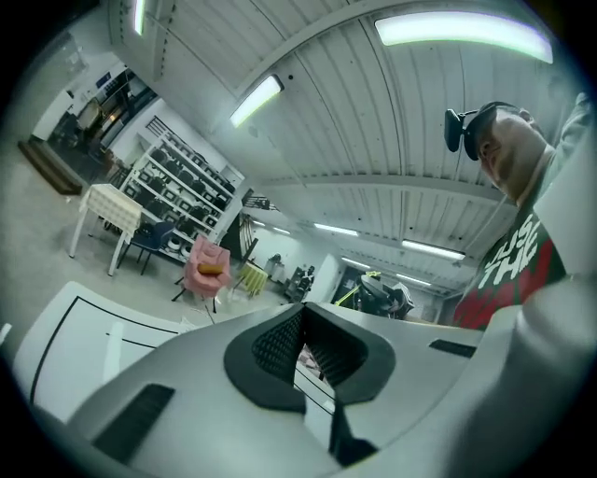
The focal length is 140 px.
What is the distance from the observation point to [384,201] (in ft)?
7.666

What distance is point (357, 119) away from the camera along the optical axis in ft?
4.331

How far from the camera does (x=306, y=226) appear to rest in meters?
5.055

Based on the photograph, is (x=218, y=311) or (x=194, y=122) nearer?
(x=218, y=311)

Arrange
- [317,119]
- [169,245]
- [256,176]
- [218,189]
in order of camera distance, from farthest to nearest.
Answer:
[256,176], [218,189], [169,245], [317,119]

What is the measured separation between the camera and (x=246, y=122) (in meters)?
2.069

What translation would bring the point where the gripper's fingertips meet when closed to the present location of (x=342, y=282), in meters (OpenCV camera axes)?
(1.696, 1.758, 5.297)

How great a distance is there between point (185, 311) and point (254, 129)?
105.79 inches

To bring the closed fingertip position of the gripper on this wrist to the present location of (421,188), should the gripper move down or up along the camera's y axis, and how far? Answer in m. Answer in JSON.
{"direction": "up", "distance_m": 0.715}

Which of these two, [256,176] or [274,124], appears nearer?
[274,124]

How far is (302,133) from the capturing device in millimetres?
1908

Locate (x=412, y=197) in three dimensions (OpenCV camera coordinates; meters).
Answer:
(1.823, -0.652, 1.893)

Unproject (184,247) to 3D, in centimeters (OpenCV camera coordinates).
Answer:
(-242.4, 21.7, 245.3)

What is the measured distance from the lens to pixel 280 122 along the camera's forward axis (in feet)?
6.098

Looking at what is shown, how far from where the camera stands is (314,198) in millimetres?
3510

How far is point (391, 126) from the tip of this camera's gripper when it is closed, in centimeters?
198.4

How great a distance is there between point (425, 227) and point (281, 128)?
3208mm

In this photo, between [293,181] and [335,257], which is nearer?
[293,181]

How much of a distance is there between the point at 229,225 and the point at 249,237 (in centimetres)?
194.6

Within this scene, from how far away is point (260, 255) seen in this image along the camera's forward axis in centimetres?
644.2

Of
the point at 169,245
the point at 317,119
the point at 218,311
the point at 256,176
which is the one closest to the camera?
the point at 317,119

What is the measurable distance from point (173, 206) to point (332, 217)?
376.3cm

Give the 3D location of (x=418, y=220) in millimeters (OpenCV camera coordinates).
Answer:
(2257, -321, 2233)

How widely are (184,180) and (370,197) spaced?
3.635 metres

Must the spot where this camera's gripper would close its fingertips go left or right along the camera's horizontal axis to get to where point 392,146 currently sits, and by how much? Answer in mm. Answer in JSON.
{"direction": "right", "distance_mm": 1139}

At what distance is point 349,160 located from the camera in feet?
6.452

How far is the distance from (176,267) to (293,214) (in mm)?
3874
